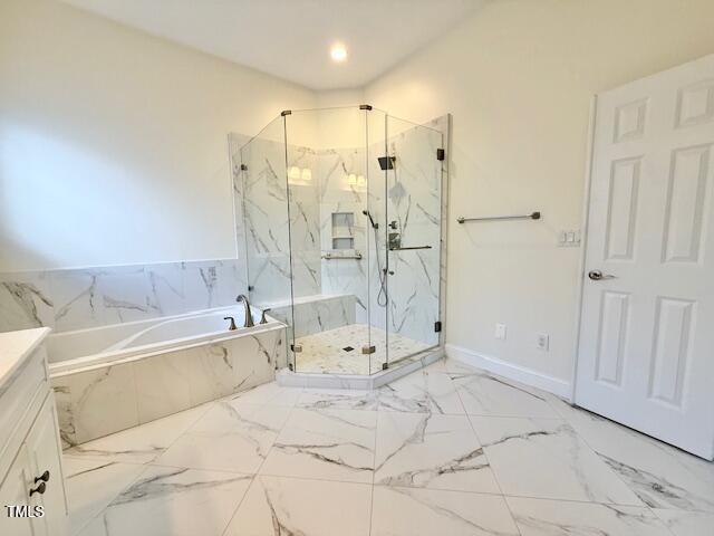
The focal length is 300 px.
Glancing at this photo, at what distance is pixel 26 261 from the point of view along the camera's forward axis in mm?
2111

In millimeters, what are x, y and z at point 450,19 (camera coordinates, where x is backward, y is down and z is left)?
(-2363, -1931, -725)

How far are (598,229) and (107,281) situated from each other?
3437 mm

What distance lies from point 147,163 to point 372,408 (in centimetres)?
260

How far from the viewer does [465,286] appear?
258 cm

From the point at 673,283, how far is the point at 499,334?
3.50 feet

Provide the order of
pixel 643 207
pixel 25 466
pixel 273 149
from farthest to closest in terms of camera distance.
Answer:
pixel 273 149 → pixel 643 207 → pixel 25 466

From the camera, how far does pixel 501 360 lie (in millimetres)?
2363

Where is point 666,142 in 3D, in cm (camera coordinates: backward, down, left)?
(-150, -62, -153)

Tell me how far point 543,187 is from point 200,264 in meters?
2.85

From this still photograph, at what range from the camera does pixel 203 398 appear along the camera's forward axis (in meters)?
2.06

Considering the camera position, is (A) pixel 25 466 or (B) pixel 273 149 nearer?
(A) pixel 25 466

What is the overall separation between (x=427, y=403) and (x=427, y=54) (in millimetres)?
2850

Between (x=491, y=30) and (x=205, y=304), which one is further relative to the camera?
(x=205, y=304)

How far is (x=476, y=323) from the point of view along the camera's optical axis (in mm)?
2525

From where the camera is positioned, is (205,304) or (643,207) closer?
(643,207)

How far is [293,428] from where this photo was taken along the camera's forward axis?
177 centimetres

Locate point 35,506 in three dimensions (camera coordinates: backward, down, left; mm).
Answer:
(-800, 627, 848)

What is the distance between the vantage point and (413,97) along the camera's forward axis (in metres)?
2.85

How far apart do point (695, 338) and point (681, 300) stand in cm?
19

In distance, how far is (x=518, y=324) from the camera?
2248 millimetres

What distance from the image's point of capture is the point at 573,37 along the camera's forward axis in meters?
1.81

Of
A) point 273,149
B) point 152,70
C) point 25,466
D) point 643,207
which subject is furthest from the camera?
point 273,149
